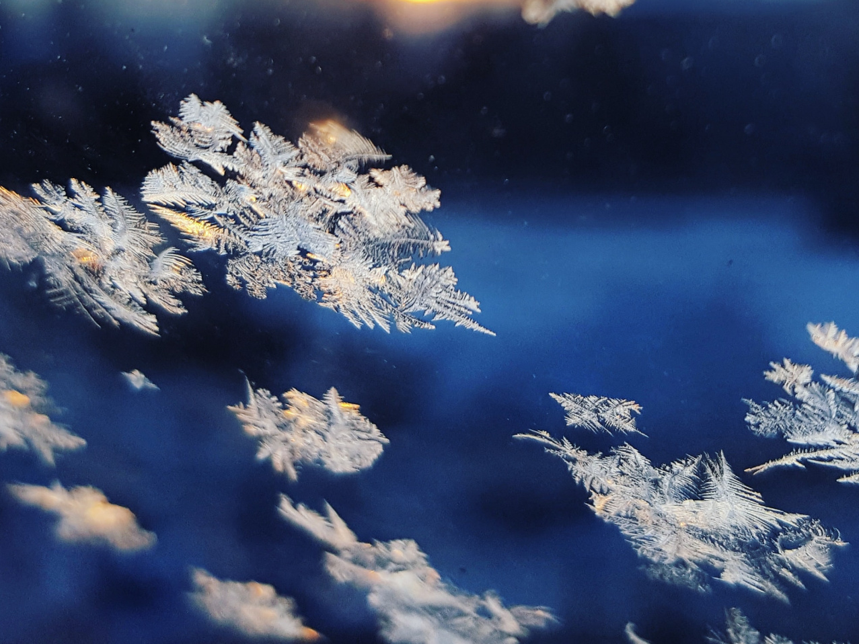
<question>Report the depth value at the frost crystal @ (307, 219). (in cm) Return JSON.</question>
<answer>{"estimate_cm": 5.3}</answer>
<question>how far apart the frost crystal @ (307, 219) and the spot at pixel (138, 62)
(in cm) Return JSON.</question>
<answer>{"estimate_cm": 1.4}</answer>
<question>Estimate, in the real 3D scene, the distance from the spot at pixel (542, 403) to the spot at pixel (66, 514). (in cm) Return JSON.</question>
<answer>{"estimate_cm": 4.4}</answer>
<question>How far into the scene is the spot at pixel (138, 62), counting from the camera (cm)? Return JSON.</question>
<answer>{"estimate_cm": 5.1}</answer>
